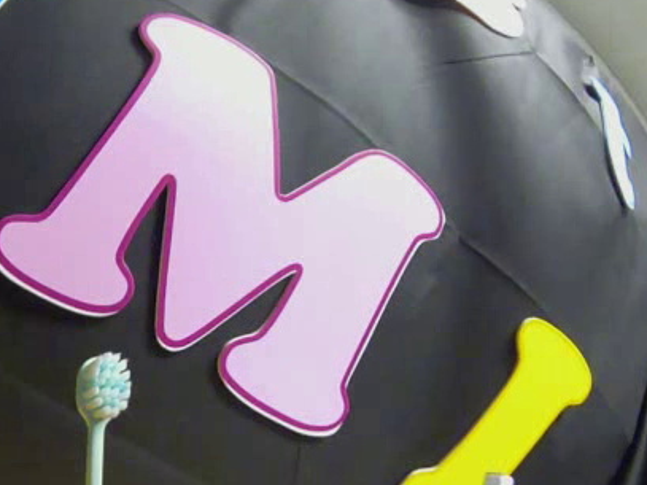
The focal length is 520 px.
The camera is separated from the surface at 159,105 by 391 millimeters.
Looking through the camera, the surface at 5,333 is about 317 millimeters away.
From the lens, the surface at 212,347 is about 391 millimeters away.
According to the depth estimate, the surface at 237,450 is 402 millimeters from the camera.
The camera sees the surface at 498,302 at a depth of 573 millimeters.
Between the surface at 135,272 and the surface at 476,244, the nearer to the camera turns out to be the surface at 135,272.
